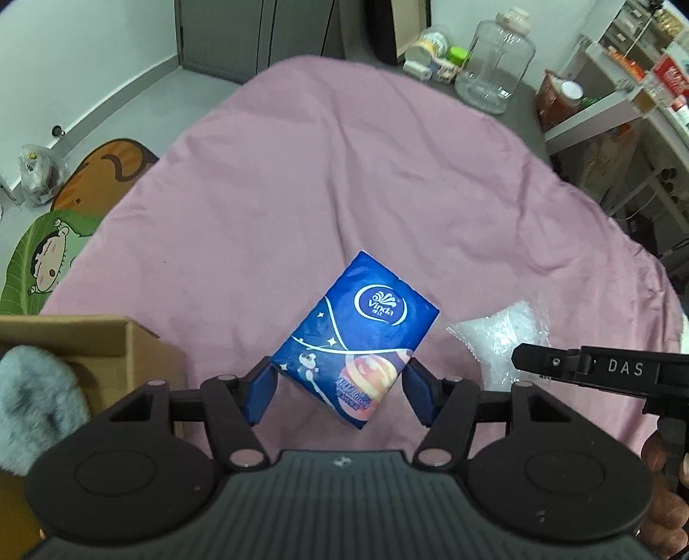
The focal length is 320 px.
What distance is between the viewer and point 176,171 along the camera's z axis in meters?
0.27

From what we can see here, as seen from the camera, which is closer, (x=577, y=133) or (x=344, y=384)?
(x=344, y=384)

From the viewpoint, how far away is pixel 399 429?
8.55 inches

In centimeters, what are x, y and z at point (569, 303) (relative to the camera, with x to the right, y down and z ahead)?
(25.8, 1.8, 29.6)

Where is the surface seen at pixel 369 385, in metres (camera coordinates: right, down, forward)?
(0.012, 0.041, 0.130)

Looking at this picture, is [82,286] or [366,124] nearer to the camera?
[82,286]

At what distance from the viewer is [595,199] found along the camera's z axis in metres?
0.64

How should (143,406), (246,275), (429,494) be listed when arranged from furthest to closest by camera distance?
(246,275), (143,406), (429,494)

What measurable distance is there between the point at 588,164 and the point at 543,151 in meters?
0.27

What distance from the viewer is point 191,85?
1007mm

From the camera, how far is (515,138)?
0.38 m

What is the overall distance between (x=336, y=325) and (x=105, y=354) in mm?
178

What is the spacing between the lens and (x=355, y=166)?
1.002 feet

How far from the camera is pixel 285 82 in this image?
0.35m

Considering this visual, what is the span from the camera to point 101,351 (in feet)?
0.58

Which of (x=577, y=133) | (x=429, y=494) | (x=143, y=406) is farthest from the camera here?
(x=577, y=133)

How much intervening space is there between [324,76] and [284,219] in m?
0.24

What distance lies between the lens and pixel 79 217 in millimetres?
683

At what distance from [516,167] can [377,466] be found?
428 millimetres

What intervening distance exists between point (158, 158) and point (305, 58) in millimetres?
673

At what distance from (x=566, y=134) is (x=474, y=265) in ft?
1.50

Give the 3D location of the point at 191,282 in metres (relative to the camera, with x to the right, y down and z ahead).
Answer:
(-0.118, -0.003, 0.236)

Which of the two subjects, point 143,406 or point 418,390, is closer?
point 143,406
